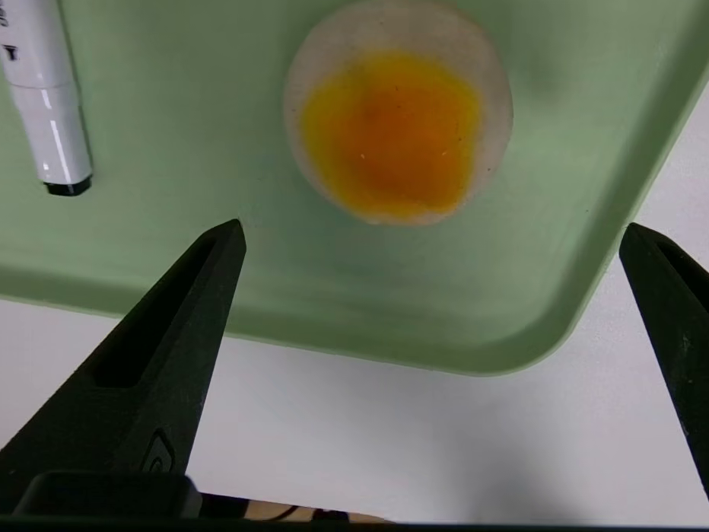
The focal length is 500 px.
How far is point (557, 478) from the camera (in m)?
0.26
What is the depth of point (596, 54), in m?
0.15
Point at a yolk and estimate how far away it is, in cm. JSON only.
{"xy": [389, 122], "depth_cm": 12.6}
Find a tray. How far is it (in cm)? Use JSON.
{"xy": [453, 297], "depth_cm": 20.0}
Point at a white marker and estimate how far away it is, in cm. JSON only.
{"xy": [51, 104], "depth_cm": 14.5}
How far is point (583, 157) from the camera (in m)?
0.17
